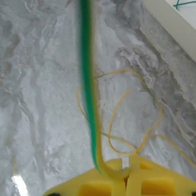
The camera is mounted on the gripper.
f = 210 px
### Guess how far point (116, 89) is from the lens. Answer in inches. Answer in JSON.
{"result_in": 14.0}

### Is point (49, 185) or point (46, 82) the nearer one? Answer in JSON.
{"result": "point (49, 185)"}

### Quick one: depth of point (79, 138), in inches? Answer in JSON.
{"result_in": 12.8}

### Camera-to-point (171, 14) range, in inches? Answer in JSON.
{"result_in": 13.2}

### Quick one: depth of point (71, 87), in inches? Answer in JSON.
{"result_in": 14.5}

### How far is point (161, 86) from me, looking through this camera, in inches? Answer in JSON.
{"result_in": 13.6}

